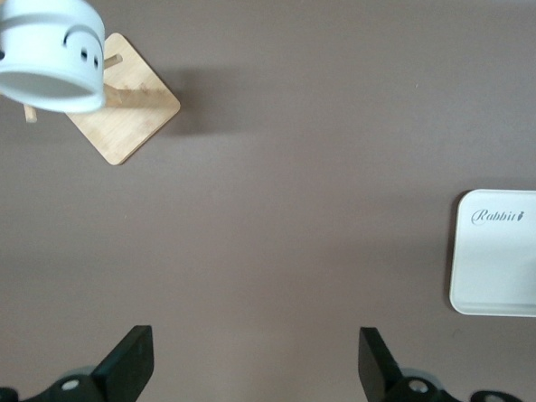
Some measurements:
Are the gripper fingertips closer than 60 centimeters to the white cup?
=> Yes.
